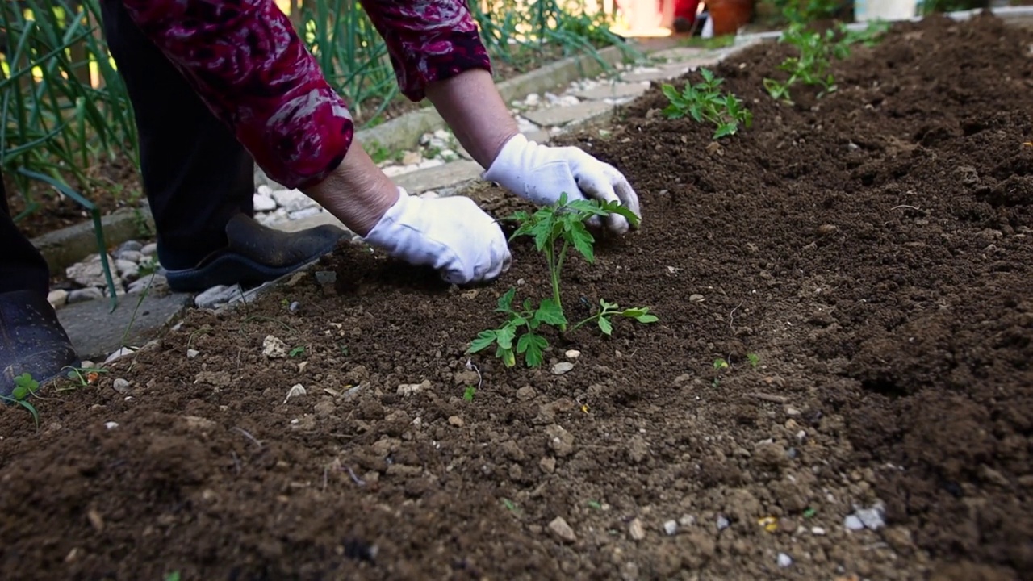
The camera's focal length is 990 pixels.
Prompt: If you measured the black shoe @ <255, 256> with a tape, what would you get along its longest side (cm)? A rough figure will do. Use a full sentence.
Response: The longest side of the black shoe @ <255, 256> is approximately 24 centimetres.

Prompt: What's the z-distance of the black shoe @ <255, 256> from the camera (cm)? A rough figure will do. Use a full sentence.
Response: Along the camera's viewing axis, the black shoe @ <255, 256> is 130 centimetres out.

Prompt: the depth at the white cotton glove @ <560, 177> (cm)? A rough figure will do. Use a full sentence.
Response: The depth of the white cotton glove @ <560, 177> is 124 centimetres.

Prompt: Looking at the small sprout @ <550, 311>, how wide is it (cm)? A rough figure will do. Use a full sentence.
Response: The breadth of the small sprout @ <550, 311> is about 20 centimetres.

Prompt: distance from the white cotton glove @ <560, 177> to the small sprout @ <550, 311> (cm)? A rough figure will do. Use a full sentence.
Response: distance from the white cotton glove @ <560, 177> to the small sprout @ <550, 311> is roughly 25 centimetres

Prompt: Ignore everything else; how wide is the black shoe @ <255, 256> (cm)? A rough figure will do. Use a full sentence.
Response: Width-wise, the black shoe @ <255, 256> comes in at 9 centimetres.

